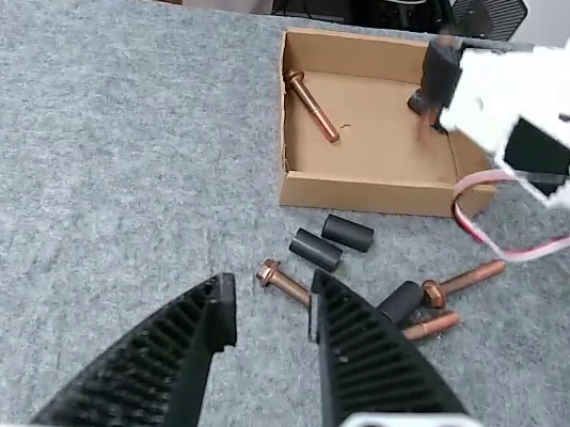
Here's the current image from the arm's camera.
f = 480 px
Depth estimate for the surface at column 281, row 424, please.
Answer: Maybe 28.4 cm.
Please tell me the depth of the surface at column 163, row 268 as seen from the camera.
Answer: 32.5 cm.
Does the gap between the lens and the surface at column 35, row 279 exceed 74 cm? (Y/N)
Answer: N
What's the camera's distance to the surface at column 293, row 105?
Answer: About 41.3 cm.
